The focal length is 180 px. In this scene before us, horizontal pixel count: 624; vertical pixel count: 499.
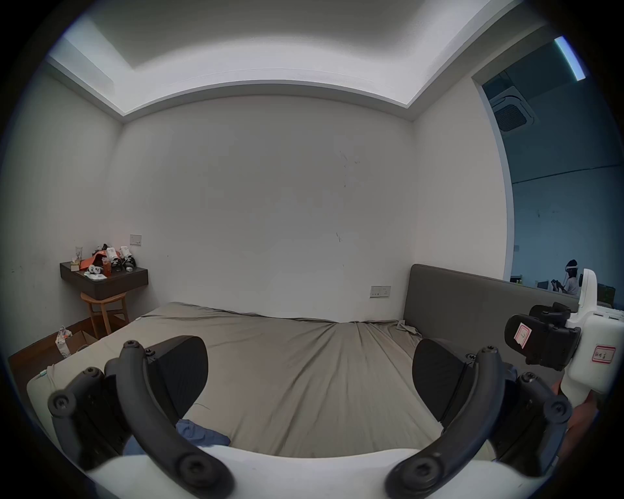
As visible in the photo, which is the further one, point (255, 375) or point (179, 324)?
point (179, 324)

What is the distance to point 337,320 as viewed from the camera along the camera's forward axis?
1403 mm

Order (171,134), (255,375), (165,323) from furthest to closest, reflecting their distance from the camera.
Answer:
(171,134), (165,323), (255,375)

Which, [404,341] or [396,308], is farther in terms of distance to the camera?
[396,308]

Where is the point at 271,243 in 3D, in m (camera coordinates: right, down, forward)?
(-0.300, -0.052, 1.328)

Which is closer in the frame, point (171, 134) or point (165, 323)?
point (165, 323)

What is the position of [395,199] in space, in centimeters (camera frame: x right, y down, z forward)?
(68.8, -41.8, 139.4)

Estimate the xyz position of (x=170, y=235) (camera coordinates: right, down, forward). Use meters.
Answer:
(-1.184, -0.124, 1.249)

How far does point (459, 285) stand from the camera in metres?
0.847

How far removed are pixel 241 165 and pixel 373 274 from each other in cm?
134.2

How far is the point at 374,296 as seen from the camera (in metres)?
1.419

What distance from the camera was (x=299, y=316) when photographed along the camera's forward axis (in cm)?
137.5

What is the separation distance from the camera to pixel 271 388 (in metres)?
0.605

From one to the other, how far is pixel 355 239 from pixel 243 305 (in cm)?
100.4

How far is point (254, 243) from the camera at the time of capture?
4.324ft

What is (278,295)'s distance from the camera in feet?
4.437

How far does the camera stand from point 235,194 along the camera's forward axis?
1286mm

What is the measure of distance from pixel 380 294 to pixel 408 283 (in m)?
0.273

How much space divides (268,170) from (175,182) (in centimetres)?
83.3

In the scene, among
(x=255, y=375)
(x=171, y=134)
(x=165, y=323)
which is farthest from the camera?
(x=171, y=134)

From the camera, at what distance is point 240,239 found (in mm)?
1308

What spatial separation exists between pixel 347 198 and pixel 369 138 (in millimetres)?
609

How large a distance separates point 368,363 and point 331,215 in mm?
1014
